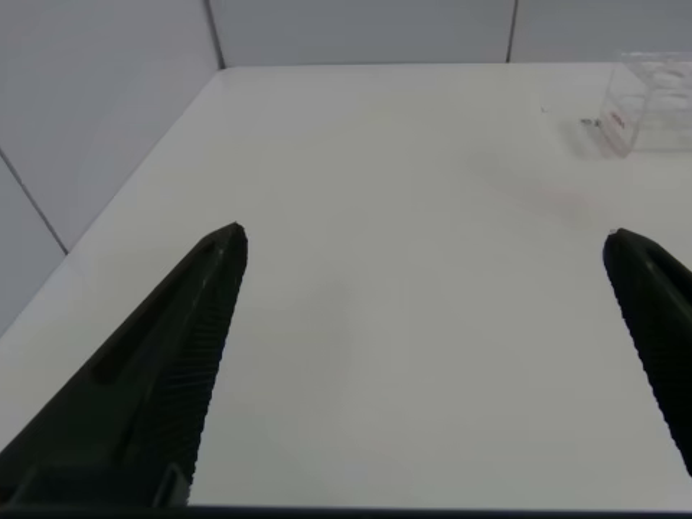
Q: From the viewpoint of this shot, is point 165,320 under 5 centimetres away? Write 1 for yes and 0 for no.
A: 0
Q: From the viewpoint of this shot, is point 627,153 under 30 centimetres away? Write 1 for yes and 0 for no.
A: 0
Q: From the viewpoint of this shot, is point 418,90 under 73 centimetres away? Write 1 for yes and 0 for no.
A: 1
